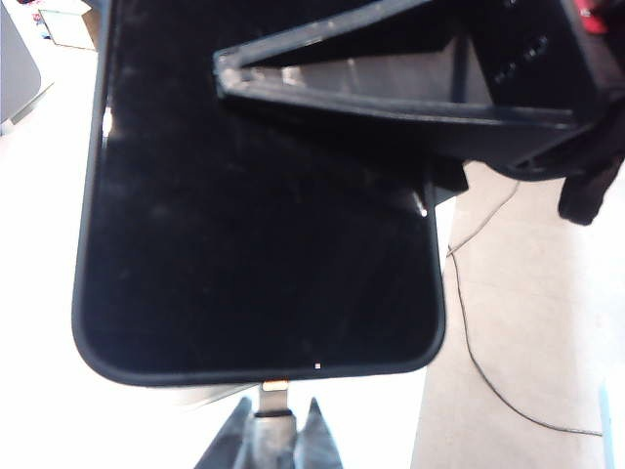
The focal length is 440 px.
**Question:** How far is pixel [556, 280] from where the picture was taken?
**Answer:** 141.0 cm.

**Question:** How far is pixel [9, 371] from where the picture was taken?
**Answer:** 45.2 cm.

**Question:** How far is pixel [359, 149] from where the picture was taken?
**Answer:** 11.6 cm.

